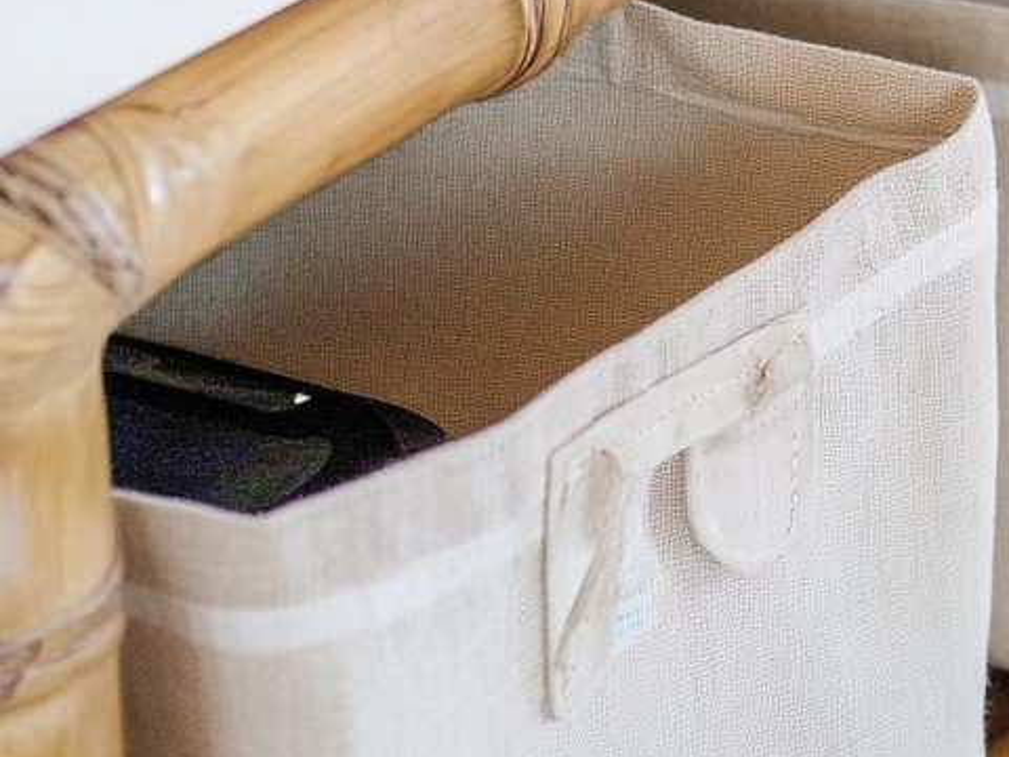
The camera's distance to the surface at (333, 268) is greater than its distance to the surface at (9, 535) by 0.28 m.
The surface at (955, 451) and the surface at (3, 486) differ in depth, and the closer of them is the surface at (3, 486).
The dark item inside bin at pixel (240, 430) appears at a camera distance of 1.41 m.
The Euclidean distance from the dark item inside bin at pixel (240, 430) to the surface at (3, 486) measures 0.18 m.
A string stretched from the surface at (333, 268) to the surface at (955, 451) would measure 0.19 m.
